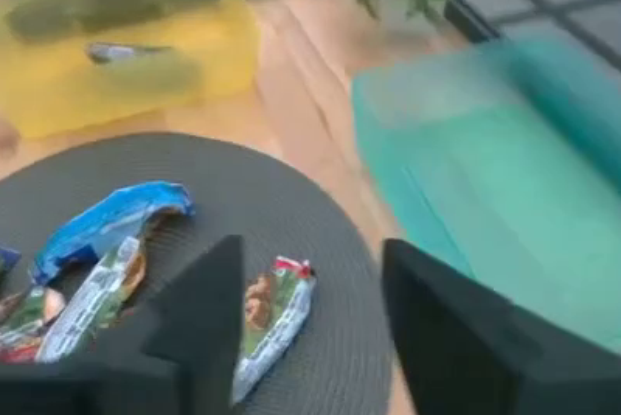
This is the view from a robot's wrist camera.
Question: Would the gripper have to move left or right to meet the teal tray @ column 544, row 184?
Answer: Right

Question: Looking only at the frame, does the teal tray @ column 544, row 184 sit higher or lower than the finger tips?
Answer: Higher

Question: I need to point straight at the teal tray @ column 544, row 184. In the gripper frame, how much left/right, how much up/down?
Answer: Right: 21.3 centimeters, down: 8.8 centimeters

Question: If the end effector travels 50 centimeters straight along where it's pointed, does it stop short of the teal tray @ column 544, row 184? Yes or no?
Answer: No

